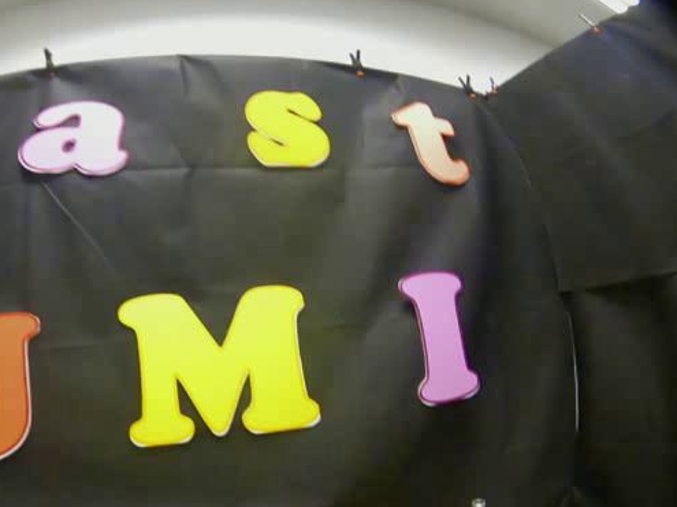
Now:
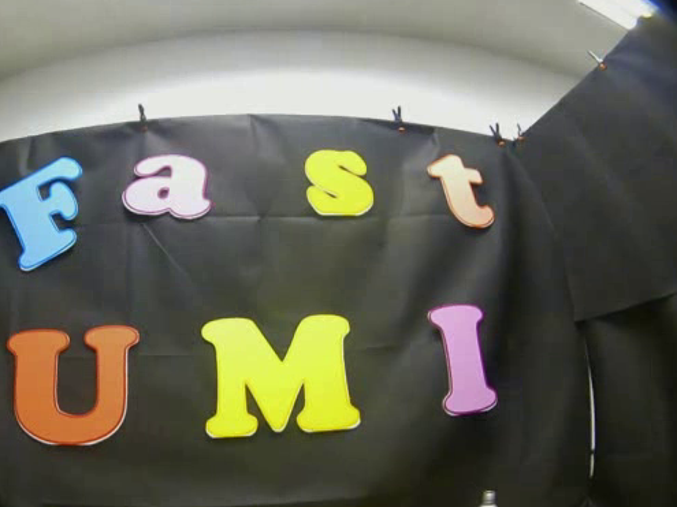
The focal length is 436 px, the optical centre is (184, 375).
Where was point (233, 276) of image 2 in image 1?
[155, 243]
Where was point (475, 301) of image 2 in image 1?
[452, 268]
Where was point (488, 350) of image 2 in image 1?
[468, 326]
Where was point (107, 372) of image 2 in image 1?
[5, 371]
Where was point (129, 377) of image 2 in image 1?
[31, 376]
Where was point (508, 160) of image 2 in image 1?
[481, 115]
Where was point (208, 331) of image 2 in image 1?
[127, 312]
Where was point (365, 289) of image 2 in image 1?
[321, 254]
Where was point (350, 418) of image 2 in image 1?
[308, 414]
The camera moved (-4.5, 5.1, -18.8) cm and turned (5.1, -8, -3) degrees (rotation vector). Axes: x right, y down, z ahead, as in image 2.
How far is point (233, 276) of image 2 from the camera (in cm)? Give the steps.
Same point in image 1: (155, 243)
Lens distortion: too large to triangulate
Estimated depth ≈ 96.0 cm
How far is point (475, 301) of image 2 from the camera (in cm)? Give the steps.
Same point in image 1: (452, 268)
Lens distortion: too large to triangulate
Estimated depth ≈ 84.3 cm
